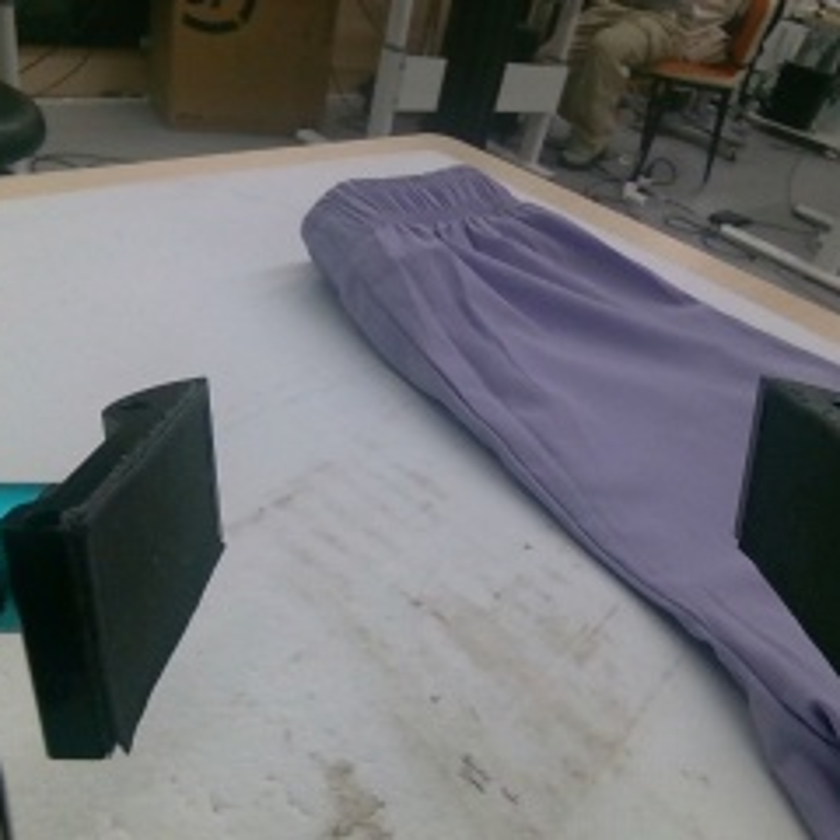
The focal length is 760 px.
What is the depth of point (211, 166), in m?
0.468
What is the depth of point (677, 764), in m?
0.194
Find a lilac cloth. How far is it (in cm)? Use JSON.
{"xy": [596, 376], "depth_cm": 32.0}
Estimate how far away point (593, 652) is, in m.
0.218
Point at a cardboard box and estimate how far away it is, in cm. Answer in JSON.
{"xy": [239, 54], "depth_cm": 235.5}
